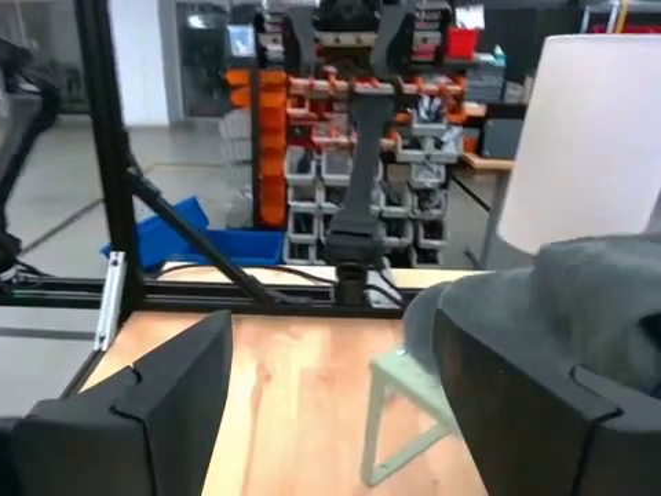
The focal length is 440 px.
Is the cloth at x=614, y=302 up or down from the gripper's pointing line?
Down
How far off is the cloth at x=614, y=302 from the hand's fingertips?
Approx. 0.199m
